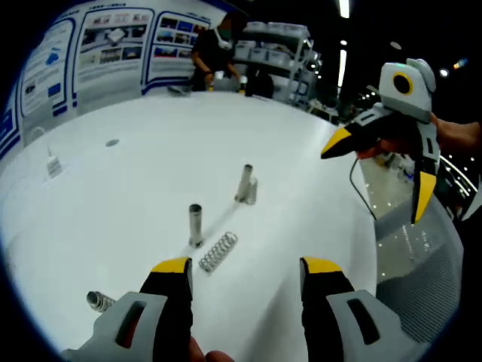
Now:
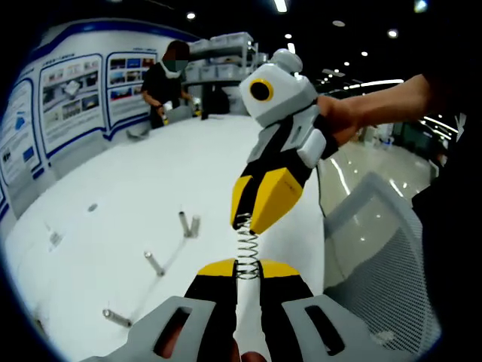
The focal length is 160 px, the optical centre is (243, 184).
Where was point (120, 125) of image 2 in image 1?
[158, 82]
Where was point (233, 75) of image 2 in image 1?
[284, 64]
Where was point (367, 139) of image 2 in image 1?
[393, 167]
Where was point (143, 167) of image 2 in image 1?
[183, 118]
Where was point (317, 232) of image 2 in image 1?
[369, 233]
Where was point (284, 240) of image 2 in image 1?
[343, 232]
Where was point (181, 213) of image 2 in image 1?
[246, 168]
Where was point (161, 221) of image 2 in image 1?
[204, 175]
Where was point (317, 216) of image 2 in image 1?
[368, 218]
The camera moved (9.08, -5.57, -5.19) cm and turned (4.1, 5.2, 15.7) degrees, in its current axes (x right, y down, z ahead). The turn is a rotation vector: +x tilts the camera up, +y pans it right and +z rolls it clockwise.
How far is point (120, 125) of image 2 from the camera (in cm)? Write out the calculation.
Match in image 1: (158, 82)
Lens distortion: too large to triangulate
Depth ≈ 164.5 cm
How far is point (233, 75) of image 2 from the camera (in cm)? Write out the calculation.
Match in image 1: (284, 64)
Lens distortion: too large to triangulate
Depth ≈ 204.2 cm
